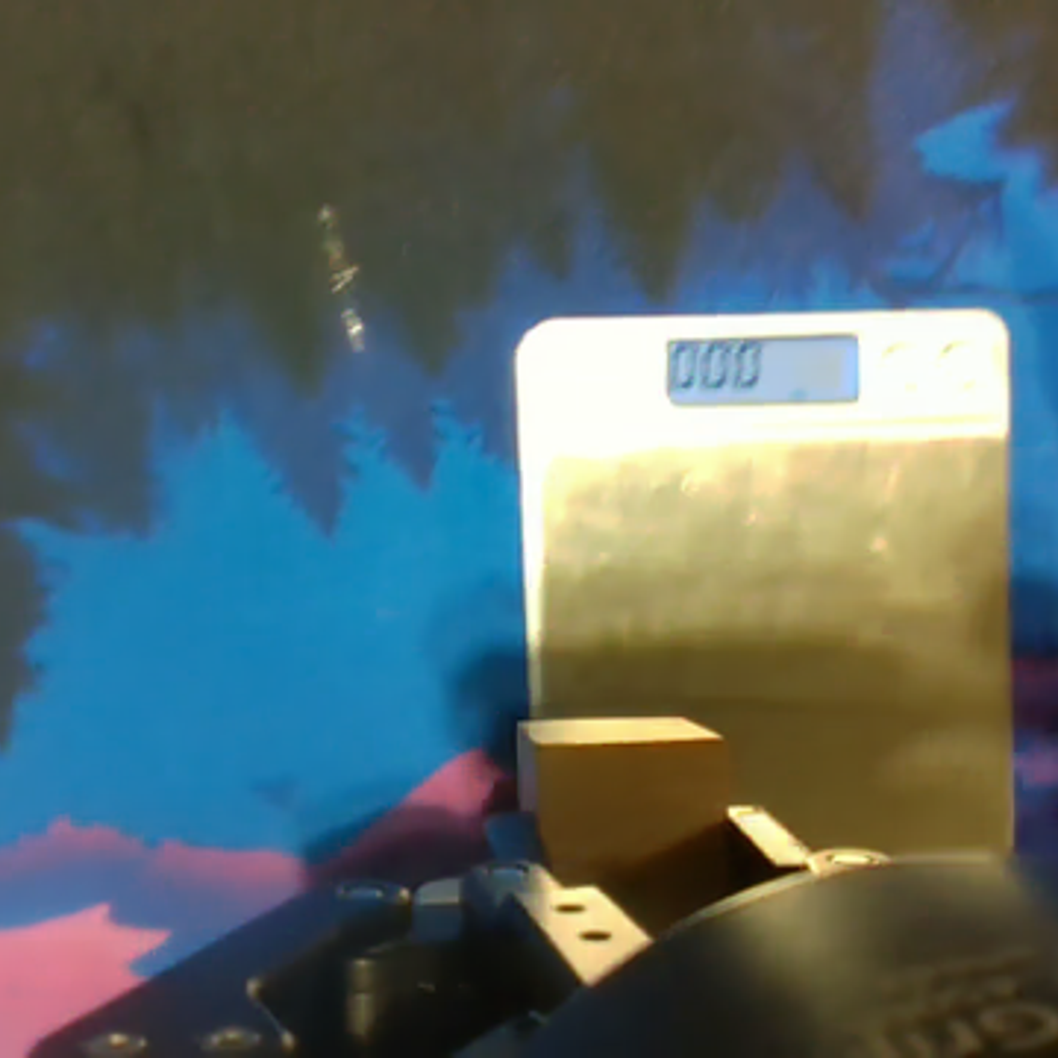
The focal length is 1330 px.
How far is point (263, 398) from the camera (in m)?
0.300
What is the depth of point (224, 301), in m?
0.299
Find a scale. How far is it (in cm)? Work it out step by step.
Position in the image: (762, 454)
Endpoints: (527, 588), (1006, 581)
Apparent size = √((1006 - 527)² + (588 - 581)²) = 479 px
True size ≈ 10.5 cm
Distance from the camera = focal length · true size / apparent size = 1330 · 10.5 / 479 = 29.2 cm
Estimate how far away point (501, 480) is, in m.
0.302
